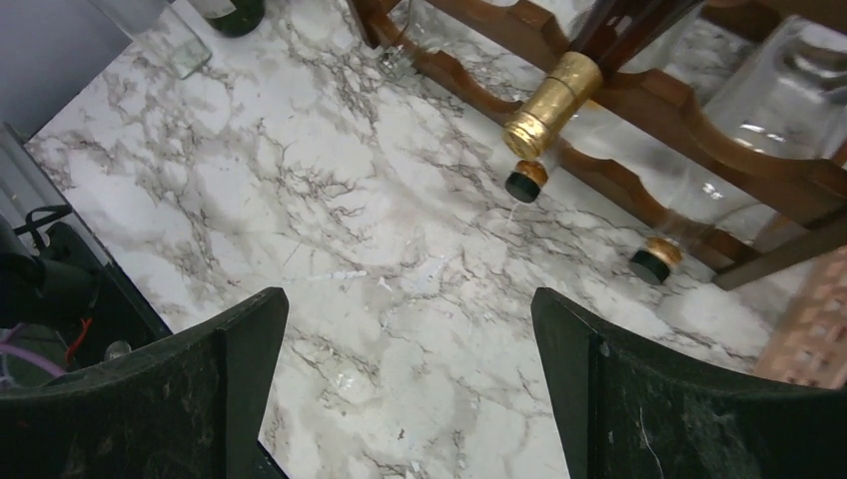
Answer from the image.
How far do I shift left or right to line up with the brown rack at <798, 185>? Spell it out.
right: twenty centimetres
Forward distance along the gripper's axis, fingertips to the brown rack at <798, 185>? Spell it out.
eight centimetres
